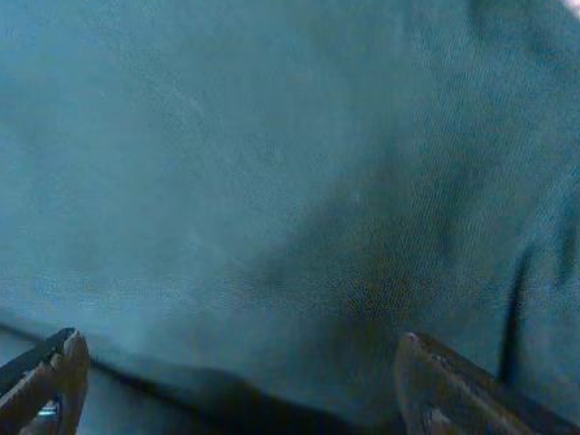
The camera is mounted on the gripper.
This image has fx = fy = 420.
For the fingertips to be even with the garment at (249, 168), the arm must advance 7.9cm.
